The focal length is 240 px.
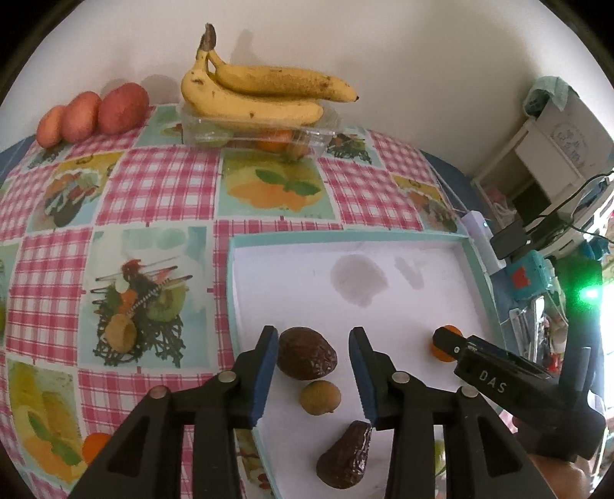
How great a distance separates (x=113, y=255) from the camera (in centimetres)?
13.9

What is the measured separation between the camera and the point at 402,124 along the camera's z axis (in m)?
0.367

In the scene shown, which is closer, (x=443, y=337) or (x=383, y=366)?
(x=383, y=366)

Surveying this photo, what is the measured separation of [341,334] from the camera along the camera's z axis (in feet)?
0.573

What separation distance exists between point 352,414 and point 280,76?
1.062 ft

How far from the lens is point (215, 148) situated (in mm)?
223

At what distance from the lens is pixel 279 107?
19.5cm

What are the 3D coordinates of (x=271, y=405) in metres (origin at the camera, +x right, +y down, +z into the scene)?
(-0.026, 0.089, 0.137)

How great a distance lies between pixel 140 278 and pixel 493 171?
0.724 metres

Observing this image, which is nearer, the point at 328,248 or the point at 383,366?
the point at 383,366

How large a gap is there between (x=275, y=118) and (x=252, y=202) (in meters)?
0.090

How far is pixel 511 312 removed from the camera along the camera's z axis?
28.8cm

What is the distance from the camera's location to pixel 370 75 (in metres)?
0.275

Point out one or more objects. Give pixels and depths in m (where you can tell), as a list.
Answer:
- clear box (261, 134)
- dark avocado (306, 352): 0.135 m
- white tray (422, 268): 0.237 m
- small brown fruit (319, 397): 0.130 m

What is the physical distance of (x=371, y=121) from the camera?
35.6 cm

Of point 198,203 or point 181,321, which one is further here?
point 198,203

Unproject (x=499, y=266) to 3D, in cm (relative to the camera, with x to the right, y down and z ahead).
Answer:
(29.9, -0.6, 28.6)

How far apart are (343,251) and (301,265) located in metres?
0.043
